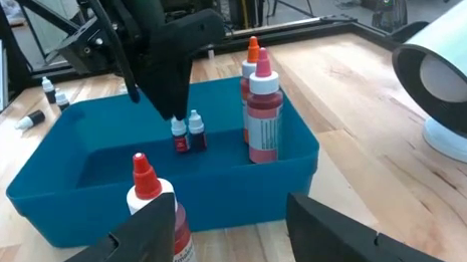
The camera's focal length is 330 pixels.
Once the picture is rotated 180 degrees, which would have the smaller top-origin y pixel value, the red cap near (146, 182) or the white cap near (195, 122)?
The red cap.
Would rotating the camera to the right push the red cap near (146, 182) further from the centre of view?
Yes.
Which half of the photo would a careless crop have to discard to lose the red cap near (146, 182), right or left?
Left.
